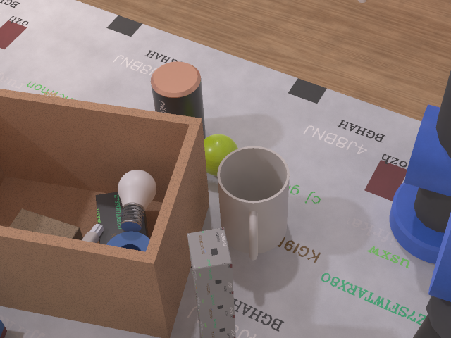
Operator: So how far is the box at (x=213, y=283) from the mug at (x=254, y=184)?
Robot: Straight line: 25.4 cm.
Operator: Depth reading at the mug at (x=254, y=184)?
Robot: Close to 98.3 cm.
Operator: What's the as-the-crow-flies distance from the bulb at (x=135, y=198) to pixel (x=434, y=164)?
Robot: Just about 34.2 cm.
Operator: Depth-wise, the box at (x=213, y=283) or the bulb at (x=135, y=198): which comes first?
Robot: The box is nearer the lens.
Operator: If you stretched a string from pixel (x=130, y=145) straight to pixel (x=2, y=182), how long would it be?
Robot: My estimate is 22.7 cm.
